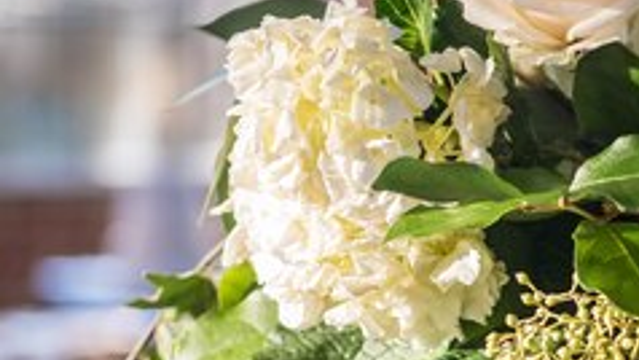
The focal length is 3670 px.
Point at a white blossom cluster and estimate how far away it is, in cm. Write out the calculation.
Location: (336, 167)
Edge pixels: (310, 17), (398, 339)
Apparent size = sqrt((398 - 310)^2 + (339 - 17)^2) = 334 px
Real size: about 14.3 cm
Distance = focal length * real size / apparent size = 3670 * 14.3 / 334 = 157.1 cm
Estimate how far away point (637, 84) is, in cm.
156.0
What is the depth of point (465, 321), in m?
1.60
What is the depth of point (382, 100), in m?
1.56
